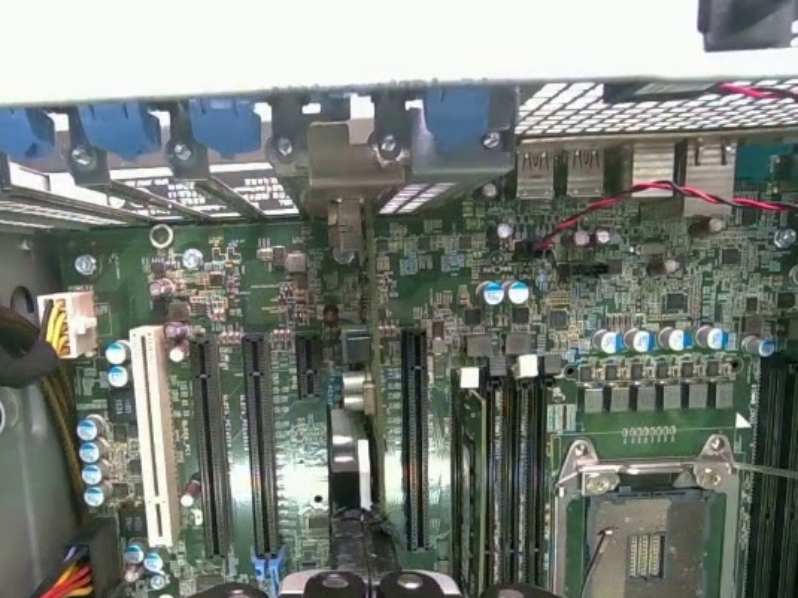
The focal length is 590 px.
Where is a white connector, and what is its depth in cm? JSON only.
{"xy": [79, 301], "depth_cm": 21.4}
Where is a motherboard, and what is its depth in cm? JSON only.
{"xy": [536, 412], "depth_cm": 23.0}
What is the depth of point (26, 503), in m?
0.209
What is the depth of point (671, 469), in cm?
23.0
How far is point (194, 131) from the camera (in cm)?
10.4
